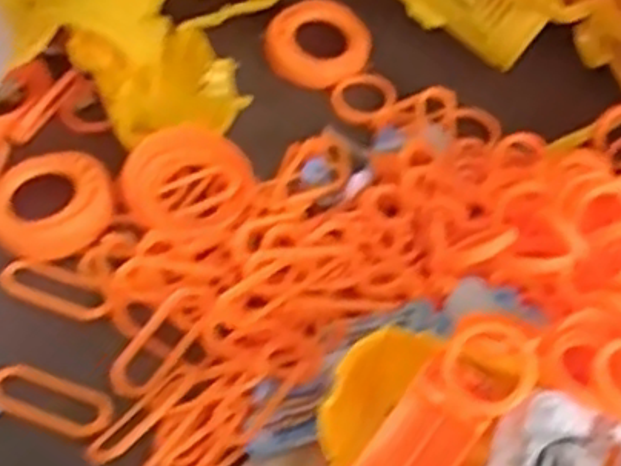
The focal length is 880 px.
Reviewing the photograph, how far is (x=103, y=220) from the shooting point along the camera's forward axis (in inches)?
17.46

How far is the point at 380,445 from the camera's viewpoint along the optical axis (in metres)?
0.339

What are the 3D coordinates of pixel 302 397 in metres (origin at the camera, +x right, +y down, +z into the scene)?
(-0.003, 0.070, 0.381)

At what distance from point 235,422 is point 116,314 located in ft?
0.283

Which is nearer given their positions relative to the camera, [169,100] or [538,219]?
[538,219]

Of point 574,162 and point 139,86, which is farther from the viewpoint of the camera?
point 139,86

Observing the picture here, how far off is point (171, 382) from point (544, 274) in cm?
16.8

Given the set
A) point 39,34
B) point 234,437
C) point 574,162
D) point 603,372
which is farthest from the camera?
point 39,34

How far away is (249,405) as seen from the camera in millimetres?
380

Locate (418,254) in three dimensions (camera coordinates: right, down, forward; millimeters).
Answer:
(52, 10, 421)

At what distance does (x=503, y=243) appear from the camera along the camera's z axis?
0.379m

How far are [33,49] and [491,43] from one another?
24.1cm

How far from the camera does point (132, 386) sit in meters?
0.402

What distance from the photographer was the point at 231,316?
0.401 meters

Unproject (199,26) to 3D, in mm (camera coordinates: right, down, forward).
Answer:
(-61, -114, 501)

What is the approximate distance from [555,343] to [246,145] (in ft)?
0.845

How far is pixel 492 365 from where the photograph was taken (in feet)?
1.081

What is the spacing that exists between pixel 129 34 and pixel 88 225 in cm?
10.0

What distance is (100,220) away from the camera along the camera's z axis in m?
0.442

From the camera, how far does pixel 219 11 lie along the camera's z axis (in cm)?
52.0

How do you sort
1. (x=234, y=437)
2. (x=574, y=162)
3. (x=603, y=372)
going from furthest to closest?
(x=574, y=162)
(x=234, y=437)
(x=603, y=372)

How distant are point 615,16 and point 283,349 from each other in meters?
0.265

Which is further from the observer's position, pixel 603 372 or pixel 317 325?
pixel 317 325
